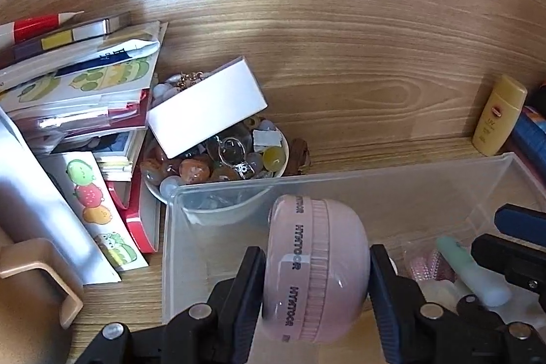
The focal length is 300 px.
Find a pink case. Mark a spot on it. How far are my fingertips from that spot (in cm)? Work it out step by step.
Where the fingertips would meet: at (317, 257), depth ≈ 13.1 cm
Pink case: at (318, 268), depth ≈ 9.3 cm
Forward = object depth − fingertip depth = 9.3 − 13.1 = -3.8 cm
Right of the fingertips ≈ 0.0 cm
Down from the fingertips ≈ -0.6 cm
Distance = √(forward² + right² + down²) = √((-3.8)² + 0.0² + (-0.6)²) = 3.8 cm
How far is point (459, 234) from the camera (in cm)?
24.5
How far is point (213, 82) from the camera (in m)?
0.161
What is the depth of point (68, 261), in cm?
14.3
